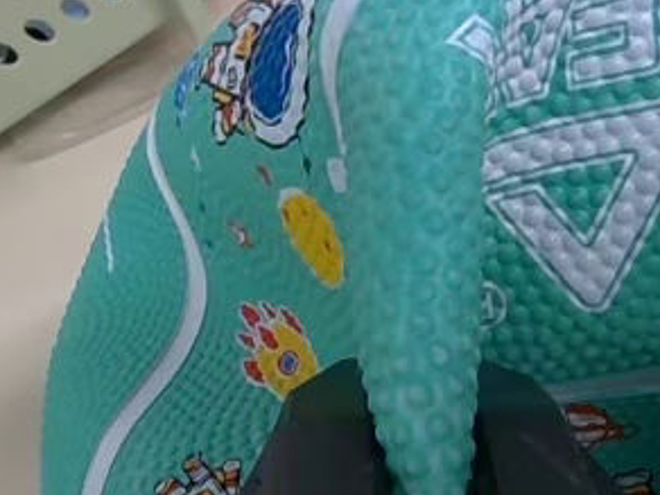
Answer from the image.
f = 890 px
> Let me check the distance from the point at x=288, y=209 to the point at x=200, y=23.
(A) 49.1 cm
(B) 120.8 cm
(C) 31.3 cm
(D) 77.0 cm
(C)
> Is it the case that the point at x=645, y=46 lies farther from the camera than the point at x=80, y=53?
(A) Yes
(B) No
(B)
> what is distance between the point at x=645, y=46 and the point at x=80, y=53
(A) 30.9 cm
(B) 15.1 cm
(A)
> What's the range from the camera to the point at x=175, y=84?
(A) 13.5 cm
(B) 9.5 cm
(A)
